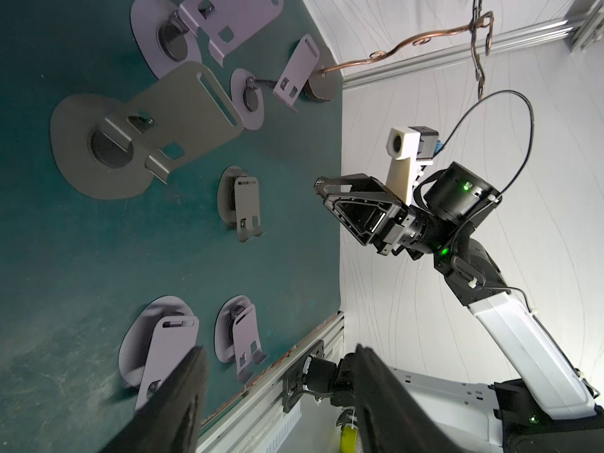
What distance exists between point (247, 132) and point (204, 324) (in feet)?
0.856

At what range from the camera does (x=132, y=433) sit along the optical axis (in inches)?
2.40

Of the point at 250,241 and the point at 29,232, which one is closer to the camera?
the point at 29,232

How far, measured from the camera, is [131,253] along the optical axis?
22.7 centimetres

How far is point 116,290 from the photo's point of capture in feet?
0.708

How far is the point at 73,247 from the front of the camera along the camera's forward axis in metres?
0.186

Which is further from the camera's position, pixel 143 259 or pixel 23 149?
pixel 143 259

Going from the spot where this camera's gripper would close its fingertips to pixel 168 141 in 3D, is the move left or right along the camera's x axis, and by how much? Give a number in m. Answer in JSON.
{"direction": "left", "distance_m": 0.094}

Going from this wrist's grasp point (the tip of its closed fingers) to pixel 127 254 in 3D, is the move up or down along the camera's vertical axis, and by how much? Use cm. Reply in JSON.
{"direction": "up", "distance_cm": 2.3}

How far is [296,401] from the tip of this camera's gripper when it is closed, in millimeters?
506

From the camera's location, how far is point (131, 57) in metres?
0.221

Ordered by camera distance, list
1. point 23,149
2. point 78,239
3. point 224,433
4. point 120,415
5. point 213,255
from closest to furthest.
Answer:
1. point 23,149
2. point 78,239
3. point 120,415
4. point 213,255
5. point 224,433

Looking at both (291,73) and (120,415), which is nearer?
(120,415)

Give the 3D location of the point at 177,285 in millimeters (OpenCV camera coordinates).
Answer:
(-138, 61, 274)

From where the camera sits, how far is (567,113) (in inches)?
25.49

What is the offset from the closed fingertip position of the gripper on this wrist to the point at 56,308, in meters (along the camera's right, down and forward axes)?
(-0.177, 0.010, 0.081)

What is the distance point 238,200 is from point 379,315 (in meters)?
0.646

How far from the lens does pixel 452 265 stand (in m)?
0.342

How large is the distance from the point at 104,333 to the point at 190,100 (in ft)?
0.641

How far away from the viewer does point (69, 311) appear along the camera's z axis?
0.185 meters

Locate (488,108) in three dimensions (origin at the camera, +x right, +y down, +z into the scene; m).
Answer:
(0.497, -0.298, 0.710)

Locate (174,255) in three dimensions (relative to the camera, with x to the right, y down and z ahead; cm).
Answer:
(-14.0, 2.9, 26.8)

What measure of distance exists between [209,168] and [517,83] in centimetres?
81.9

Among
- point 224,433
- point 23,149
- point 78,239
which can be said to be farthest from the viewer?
point 224,433

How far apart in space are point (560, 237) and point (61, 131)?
36.20 inches

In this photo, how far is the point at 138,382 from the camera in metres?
0.236

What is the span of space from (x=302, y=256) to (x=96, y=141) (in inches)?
16.66
